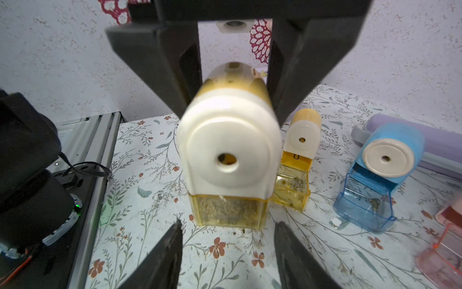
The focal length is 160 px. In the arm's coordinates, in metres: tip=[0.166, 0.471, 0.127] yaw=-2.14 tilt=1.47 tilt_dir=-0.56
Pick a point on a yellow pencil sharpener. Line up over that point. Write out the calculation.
Yellow pencil sharpener: at (229, 140)
Spot straight below the gripper: (230, 234)
Gap right in the picture: about 0.003 m
Gap up in the picture: about -0.001 m
Picture right, in the arm's axes = (cos(yaw), sin(yaw)) = (cos(-2.14), sin(-2.14)) = (-0.539, -0.842)
Picture up, in the arm's axes = (-sin(yaw), cos(yaw)) = (0.842, -0.539)
Move = gap right * picture right + gap up * picture up = 0.003 * (-0.539, -0.842) + (-0.001) * (0.842, -0.539) = (-0.002, -0.002) m
New position = tip + move = (0.166, 0.471) + (-0.002, -0.002) = (0.164, 0.469) m
Distance to move = sqrt((-0.002)^2 + (-0.002)^2) = 0.003 m
Lined up already (within 0.02 m)? 0.003 < 0.02, so yes
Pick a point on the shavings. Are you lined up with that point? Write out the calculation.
Shavings: at (220, 207)
Spot straight below the gripper: (230, 234)
Gap right in the picture: about -0.005 m
Gap up in the picture: about 0.005 m
Picture right, in the arm's axes = (cos(yaw), sin(yaw)) = (cos(-2.14), sin(-2.14)) = (-0.539, -0.842)
Picture up, in the arm's axes = (-sin(yaw), cos(yaw)) = (0.842, -0.539)
Move = gap right * picture right + gap up * picture up = -0.005 * (-0.539, -0.842) + 0.005 * (0.842, -0.539) = (0.007, 0.002) m
New position = tip + move = (0.166, 0.471) + (0.007, 0.002) = (0.173, 0.473) m
Distance to move = sqrt(0.007^2 + 0.002^2) = 0.007 m
Lined up (within 0.02 m)? 0.007 < 0.02, so yes
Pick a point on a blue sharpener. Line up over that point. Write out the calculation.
Blue sharpener: at (390, 152)
Spot straight below the gripper: (230, 234)
Gap right in the picture: about 0.200 m
Gap up in the picture: about 0.114 m
Picture right, in the arm's axes = (cos(yaw), sin(yaw)) = (cos(-2.14), sin(-2.14)) = (-0.539, -0.842)
Picture up, in the arm's axes = (-sin(yaw), cos(yaw)) = (0.842, -0.539)
Move = gap right * picture right + gap up * picture up = 0.200 * (-0.539, -0.842) + 0.114 * (0.842, -0.539) = (-0.012, -0.230) m
New position = tip + move = (0.166, 0.471) + (-0.012, -0.230) = (0.154, 0.241) m
Distance to move = sqrt((-0.012)^2 + (-0.230)^2) = 0.230 m
Lined up already (within 0.02 m)? 0.230 >= 0.02, so no
